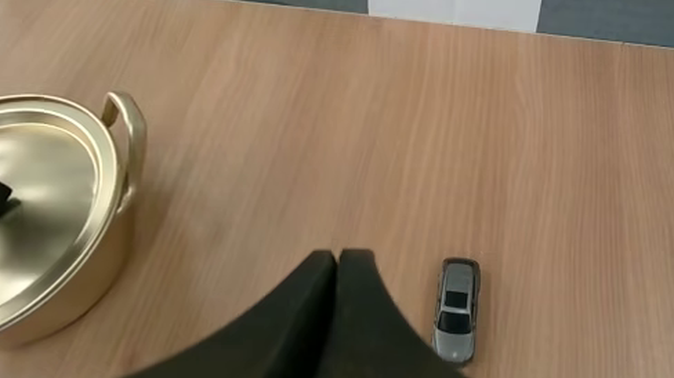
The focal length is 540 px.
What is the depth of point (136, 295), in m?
0.359
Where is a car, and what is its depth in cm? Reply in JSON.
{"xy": [456, 309], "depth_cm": 33.0}
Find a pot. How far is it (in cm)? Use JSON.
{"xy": [53, 244], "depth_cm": 31.1}
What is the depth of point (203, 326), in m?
0.347
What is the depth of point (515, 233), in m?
0.379
